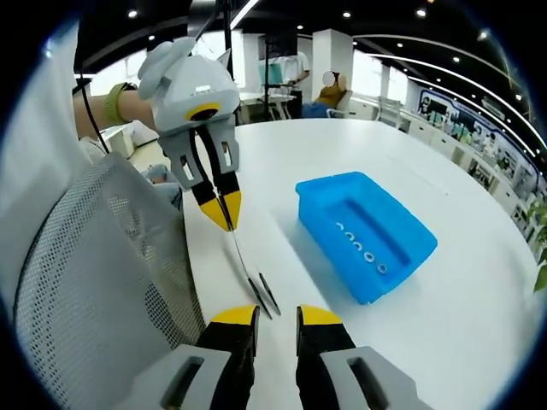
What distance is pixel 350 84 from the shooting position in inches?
125.82

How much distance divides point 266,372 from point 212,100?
0.738 feet

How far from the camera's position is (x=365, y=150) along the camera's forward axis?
47.8 centimetres

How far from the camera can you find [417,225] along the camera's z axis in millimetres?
176

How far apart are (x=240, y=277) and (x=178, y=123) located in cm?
16.5

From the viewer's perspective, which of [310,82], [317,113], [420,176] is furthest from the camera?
[310,82]

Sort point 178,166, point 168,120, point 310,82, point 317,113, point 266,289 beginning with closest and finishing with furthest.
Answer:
point 168,120 < point 178,166 < point 266,289 < point 317,113 < point 310,82

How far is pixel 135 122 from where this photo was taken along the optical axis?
9.265 ft

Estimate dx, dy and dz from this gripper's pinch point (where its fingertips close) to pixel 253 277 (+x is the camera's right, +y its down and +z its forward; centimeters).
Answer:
(-2.9, 0.2, 6.5)

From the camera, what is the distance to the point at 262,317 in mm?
157

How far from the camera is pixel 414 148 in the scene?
1.937 feet

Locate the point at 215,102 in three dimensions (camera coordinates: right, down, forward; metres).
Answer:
(-0.044, -0.087, 0.108)

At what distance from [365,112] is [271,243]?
338.9cm

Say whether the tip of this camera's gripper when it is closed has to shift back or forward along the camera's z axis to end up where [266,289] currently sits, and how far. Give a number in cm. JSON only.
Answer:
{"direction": "forward", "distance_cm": 5.3}

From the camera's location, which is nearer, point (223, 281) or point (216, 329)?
point (216, 329)

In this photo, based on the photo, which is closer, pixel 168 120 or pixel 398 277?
pixel 168 120

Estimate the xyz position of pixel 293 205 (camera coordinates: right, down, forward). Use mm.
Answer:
(28, -21, 280)

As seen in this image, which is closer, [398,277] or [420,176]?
[398,277]

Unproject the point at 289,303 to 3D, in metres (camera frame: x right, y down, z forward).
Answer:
(0.014, 0.086, 0.168)

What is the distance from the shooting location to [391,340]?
12.6cm

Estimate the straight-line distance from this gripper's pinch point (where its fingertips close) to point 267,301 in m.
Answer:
0.052

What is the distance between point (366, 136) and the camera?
608 millimetres

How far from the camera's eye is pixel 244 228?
245 mm

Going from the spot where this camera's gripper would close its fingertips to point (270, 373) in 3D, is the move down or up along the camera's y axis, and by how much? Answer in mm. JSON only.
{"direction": "down", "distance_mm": 74}

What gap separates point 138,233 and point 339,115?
7.707ft

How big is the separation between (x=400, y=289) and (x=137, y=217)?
1.103 feet

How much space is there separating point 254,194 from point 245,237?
3.74 inches
